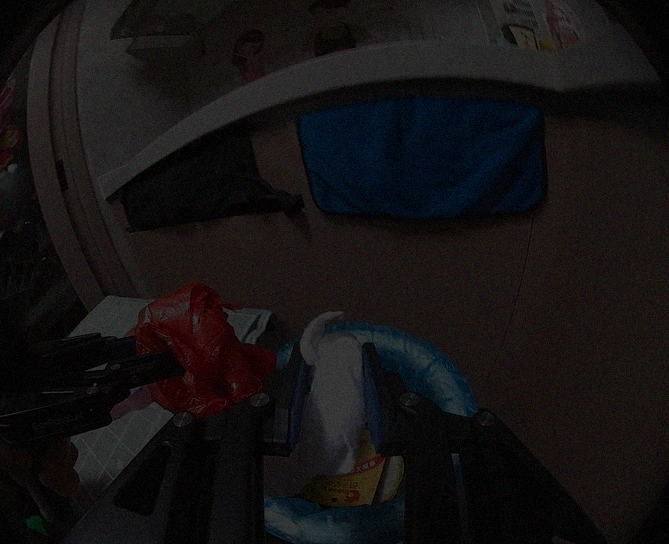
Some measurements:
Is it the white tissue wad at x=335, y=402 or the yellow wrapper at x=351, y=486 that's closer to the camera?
The white tissue wad
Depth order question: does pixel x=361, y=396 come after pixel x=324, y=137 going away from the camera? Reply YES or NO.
NO
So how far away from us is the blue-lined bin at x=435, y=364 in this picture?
22.9 centimeters
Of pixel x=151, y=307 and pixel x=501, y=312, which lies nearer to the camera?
Pixel x=151, y=307
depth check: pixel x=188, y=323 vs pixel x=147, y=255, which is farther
Pixel x=147, y=255
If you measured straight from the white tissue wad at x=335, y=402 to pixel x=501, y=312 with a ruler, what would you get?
40.1 centimeters
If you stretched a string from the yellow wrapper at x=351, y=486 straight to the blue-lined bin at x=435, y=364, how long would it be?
18.3 centimeters
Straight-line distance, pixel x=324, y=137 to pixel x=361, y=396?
34.0 centimeters
